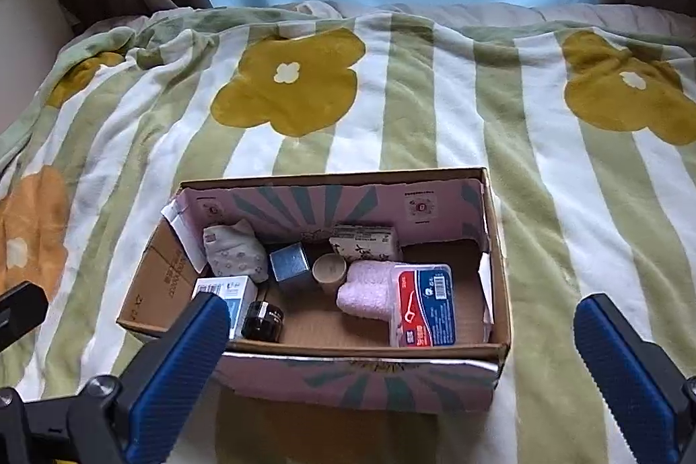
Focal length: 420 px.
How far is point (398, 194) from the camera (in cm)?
34.9
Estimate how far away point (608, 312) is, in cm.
9.3
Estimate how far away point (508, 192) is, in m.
0.427
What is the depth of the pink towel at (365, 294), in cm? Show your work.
True size: about 5.0 cm
Endpoints: (361, 318), (373, 260)
Size in pixels = sqrt((373 - 361)^2 + (318 - 260)^2) = 59 px
Depth = focal length * true size / size in pixels = 420 * 5.0 / 59 = 35.6 cm
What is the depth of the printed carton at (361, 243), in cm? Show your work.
True size: about 6.1 cm
Endpoints: (330, 243), (397, 243)
Size in pixels = 397 - 330 = 67 px
Depth = focal length * true size / size in pixels = 420 * 6.1 / 67 = 38.2 cm
